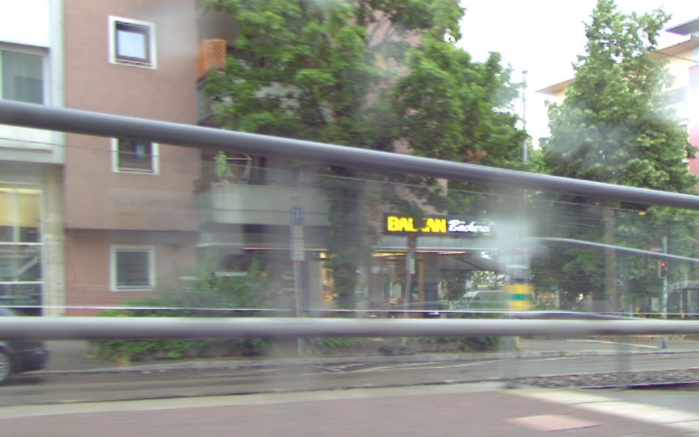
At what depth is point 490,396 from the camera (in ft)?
12.9

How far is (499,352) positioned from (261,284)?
110 inches

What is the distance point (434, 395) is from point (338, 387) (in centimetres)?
56

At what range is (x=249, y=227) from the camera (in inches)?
802

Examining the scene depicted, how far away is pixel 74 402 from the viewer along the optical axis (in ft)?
29.9

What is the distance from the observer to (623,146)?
29.7 m

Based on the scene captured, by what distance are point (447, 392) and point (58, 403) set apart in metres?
6.81

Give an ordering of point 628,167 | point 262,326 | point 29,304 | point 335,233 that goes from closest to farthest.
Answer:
1. point 29,304
2. point 262,326
3. point 335,233
4. point 628,167

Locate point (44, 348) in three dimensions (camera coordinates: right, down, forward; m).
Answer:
(-5.36, 2.22, 12.82)

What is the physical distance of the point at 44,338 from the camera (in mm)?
12884

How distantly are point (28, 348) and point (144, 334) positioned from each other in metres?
3.32

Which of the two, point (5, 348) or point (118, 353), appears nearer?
point (5, 348)

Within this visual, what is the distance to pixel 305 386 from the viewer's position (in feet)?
13.0

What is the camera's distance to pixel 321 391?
3.79 metres

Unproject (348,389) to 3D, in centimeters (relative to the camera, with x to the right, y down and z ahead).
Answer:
(0, 92, 395)

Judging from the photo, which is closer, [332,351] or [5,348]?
[5,348]

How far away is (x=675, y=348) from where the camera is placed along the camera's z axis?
9930 millimetres

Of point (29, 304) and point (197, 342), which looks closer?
point (29, 304)

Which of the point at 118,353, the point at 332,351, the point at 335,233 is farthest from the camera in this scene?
the point at 335,233

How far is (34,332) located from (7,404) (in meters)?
4.29

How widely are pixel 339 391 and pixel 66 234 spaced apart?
99.5 inches

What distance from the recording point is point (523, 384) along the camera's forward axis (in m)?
4.19

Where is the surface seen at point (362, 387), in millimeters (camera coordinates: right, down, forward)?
(74, 902, 3942)
